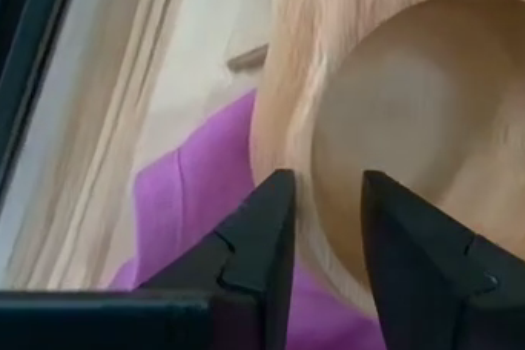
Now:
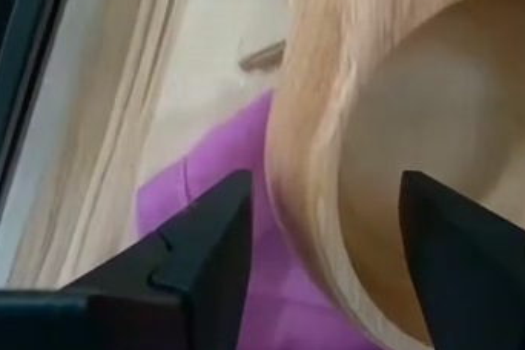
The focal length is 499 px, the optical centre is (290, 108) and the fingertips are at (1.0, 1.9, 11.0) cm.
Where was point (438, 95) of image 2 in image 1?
[404, 93]
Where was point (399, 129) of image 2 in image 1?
[371, 123]
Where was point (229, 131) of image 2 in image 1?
[217, 124]
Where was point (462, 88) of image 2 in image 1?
[421, 86]
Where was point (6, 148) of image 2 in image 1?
[12, 140]
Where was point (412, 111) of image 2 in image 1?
[382, 106]
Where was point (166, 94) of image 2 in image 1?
[159, 91]
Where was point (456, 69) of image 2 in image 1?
[415, 69]
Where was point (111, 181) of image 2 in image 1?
[107, 170]
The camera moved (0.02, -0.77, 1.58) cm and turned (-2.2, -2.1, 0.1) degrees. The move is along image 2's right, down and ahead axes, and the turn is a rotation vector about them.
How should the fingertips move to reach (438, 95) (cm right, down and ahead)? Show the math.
Match in image 1: (404, 93)
Lens distortion: small
With the camera's turn undone = (404, 93) rotated by (2.2, 2.1, -0.1) degrees = (424, 73)
Disparity in y = 73 − 95 = -22 px
Pixels from centre = 73 − 108 = -35 px
Depth = (focal length × move down − pixels from centre × move ahead) ÷ disparity = (499 × (-0.77) − (-35) × 1.58) ÷ (-22) = (-384.23 − (-55.3)) ÷ (-22) = -328.93 ÷ (-22) = 15.0 cm
Right of the camera = (x − centre x) × depth ÷ focal length = (438 − 290) × 15.0 ÷ 499 = 4.4 cm
Down from the camera = (y − centre y) × depth ÷ focal length = (95 − 108) × 15.0 ÷ 499 = -0.4 cm
Offset = (right, down, depth) − fingertips = (4.4, -0.4, 15.0) − (1.0, 1.9, 11.0) = (3.4, -2.3, 4.0) cm
Is that point where the fingertips would close? no
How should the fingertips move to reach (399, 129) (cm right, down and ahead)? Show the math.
Match in image 1: (371, 123)
Lens distortion: small
With the camera's turn undone = (371, 123) rotated by (2.2, 2.1, -0.1) degrees = (390, 104)
Disparity in y = 104 − 129 = -25 px
Pixels from centre = 104 − 108 = -4 px
Depth = (focal length × move down − pixels from centre × move ahead) ÷ disparity = (499 × (-0.77) − (-4) × 1.58) ÷ (-25) = (-384.23 − (-6.32)) ÷ (-25) = -377.91 ÷ (-25) = 15.1 cm
Right of the camera = (x − centre x) × depth ÷ focal length = (399 − 290) × 15.1 ÷ 499 = 3.3 cm
Down from the camera = (y − centre y) × depth ÷ focal length = (129 − 108) × 15.1 ÷ 499 = 0.6 cm
Offset = (right, down, depth) − fingertips = (3.3, 0.6, 15.1) − (1.0, 1.9, 11.0) = (2.3, -1.3, 4.1) cm
Is that point where the fingertips would close? no
